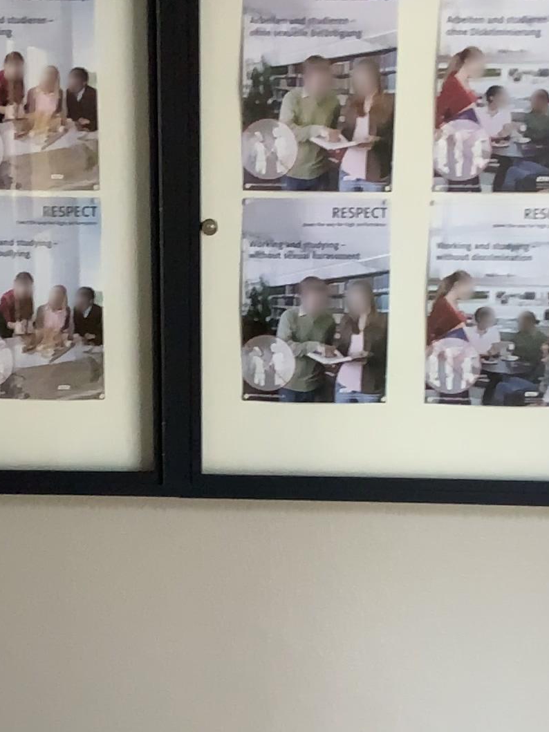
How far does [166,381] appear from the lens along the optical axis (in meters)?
2.26

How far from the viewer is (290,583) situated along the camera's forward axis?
7.74ft

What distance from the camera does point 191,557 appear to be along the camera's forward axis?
2356 millimetres

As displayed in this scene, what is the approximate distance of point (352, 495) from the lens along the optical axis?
2313 millimetres

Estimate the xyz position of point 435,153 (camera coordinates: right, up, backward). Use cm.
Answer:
(32, 42, -216)

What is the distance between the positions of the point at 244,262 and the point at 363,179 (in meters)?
0.29

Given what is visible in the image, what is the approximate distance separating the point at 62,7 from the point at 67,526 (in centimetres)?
107

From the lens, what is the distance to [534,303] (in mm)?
2214

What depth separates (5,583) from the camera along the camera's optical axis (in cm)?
238

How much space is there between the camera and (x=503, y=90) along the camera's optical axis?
83.7 inches

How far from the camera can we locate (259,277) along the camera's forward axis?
2216 millimetres

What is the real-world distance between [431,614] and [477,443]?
0.39 meters

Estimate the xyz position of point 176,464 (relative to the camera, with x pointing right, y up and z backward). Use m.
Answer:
(-0.20, -0.20, -2.30)

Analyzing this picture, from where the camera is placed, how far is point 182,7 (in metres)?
2.08

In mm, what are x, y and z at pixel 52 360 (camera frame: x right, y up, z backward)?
(-459, 12, -2267)
